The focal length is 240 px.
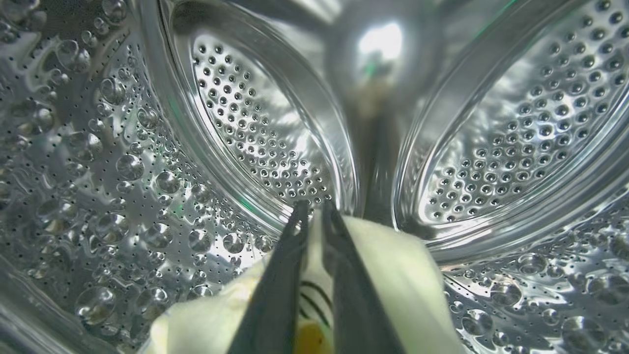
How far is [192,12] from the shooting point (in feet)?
0.735

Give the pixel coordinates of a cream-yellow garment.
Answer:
(393, 275)

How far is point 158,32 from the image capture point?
0.222m

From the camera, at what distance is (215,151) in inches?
11.33

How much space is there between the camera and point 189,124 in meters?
0.269

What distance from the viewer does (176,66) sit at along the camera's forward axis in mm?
244
